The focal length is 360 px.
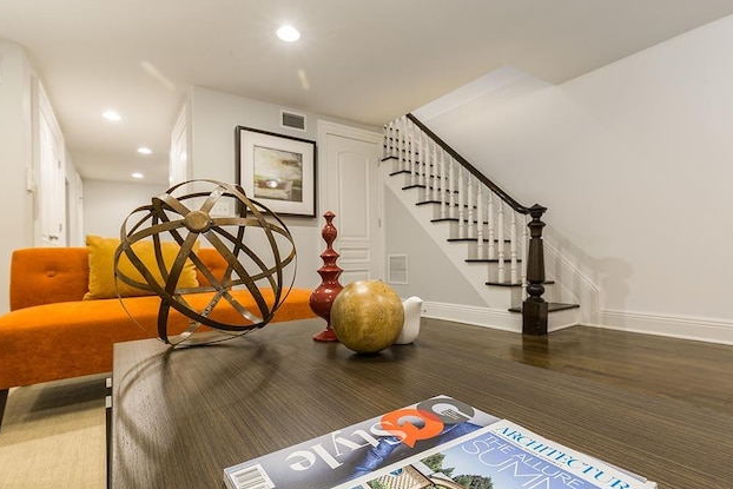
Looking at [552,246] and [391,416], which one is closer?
[391,416]

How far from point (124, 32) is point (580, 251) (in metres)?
4.02

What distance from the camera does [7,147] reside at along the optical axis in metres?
2.62

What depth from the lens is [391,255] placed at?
4.45 metres

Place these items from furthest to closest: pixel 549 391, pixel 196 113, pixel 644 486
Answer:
pixel 196 113 > pixel 549 391 > pixel 644 486

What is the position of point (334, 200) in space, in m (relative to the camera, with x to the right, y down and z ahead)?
(-0.37, -0.50, 4.18)

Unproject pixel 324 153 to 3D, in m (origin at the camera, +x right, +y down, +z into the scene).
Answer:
(-0.48, -1.03, 4.12)

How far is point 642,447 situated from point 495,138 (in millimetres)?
3962

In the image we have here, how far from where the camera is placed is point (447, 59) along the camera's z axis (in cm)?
303

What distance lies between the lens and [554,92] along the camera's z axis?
3499 mm

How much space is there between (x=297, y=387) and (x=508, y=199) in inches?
113

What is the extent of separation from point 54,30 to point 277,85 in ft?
5.29

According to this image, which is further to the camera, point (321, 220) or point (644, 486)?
point (321, 220)

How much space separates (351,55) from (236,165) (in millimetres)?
1492

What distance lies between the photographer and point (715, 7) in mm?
2406

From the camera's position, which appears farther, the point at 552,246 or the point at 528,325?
the point at 552,246

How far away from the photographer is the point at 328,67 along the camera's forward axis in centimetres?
313

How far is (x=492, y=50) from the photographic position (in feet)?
9.50

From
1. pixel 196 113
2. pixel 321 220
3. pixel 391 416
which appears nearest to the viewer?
pixel 391 416

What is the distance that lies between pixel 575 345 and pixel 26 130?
169 inches

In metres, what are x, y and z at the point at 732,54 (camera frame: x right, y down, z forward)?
(2.52, -1.31, 2.51)

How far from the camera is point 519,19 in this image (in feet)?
8.23

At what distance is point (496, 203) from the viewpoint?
154 inches
